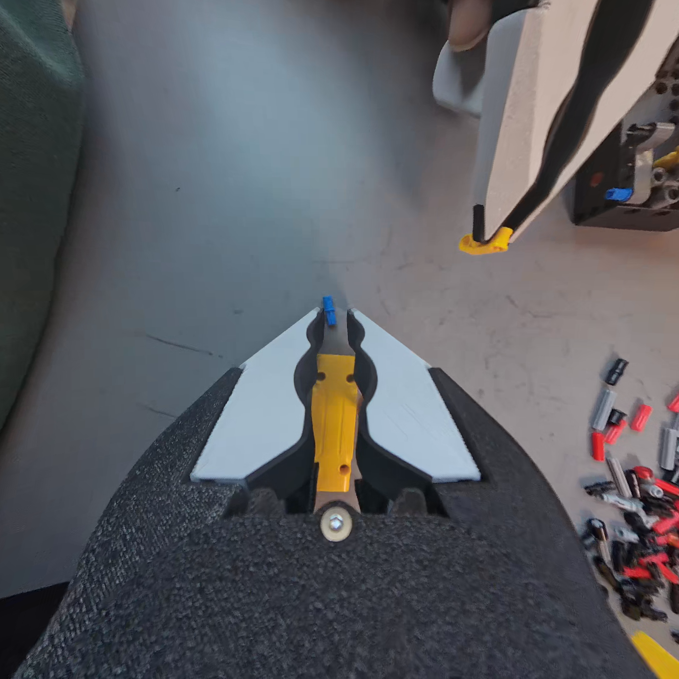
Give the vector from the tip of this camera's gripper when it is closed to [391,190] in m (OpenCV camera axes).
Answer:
(0.029, -0.069, 0.007)

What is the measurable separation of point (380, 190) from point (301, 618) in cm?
17.3

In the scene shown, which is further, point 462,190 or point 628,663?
point 462,190

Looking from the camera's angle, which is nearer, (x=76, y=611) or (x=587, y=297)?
(x=76, y=611)

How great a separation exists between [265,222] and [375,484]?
140 mm

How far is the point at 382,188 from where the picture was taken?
0.523 ft

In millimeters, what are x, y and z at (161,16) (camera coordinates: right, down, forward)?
(-95, -173, 152)

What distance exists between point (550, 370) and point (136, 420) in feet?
0.765

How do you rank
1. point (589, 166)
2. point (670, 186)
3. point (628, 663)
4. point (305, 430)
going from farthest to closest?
1. point (589, 166)
2. point (670, 186)
3. point (305, 430)
4. point (628, 663)

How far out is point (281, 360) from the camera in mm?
98

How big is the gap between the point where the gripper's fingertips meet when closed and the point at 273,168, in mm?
87

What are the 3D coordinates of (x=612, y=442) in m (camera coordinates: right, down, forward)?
(0.156, 0.059, 0.163)

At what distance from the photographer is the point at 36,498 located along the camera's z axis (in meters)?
0.149

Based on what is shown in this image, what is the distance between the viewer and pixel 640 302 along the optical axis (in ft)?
0.551

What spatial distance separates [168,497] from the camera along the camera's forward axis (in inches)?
2.33

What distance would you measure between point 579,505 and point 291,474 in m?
0.191

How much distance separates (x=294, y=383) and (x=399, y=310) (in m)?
0.091

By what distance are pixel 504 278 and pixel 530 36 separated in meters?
0.107

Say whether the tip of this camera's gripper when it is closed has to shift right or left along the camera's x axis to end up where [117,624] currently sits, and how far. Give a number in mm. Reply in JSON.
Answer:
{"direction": "left", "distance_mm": 32}

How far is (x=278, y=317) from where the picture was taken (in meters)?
0.157

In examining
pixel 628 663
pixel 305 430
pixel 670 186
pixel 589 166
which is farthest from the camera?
pixel 589 166

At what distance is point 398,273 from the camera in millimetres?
160

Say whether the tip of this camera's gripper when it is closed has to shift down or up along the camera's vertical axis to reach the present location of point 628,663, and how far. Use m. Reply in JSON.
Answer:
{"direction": "down", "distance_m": 0.060}

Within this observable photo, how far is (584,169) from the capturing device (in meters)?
0.159

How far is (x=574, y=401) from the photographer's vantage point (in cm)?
16.6

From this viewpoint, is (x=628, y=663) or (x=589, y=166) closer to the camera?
(x=628, y=663)

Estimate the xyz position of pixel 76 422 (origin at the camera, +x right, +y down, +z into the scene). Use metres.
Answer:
(-0.139, 0.044, 0.150)
